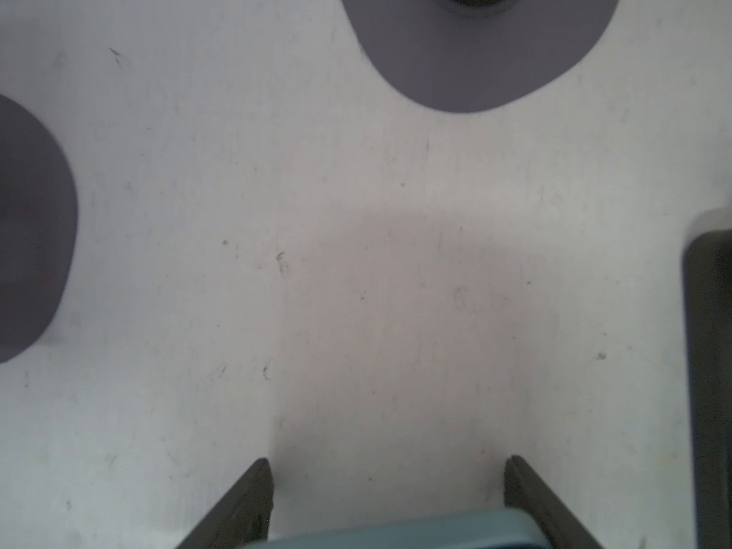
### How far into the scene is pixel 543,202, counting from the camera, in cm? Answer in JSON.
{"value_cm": 9.5}

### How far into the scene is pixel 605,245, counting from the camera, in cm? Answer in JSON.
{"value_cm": 9.3}

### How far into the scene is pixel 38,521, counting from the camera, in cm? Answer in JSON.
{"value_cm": 9.9}

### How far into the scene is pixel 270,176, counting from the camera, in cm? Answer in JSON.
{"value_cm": 9.9}

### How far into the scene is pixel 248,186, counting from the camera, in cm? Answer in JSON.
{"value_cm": 10.0}

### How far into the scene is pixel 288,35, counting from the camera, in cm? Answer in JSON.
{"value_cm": 10.1}

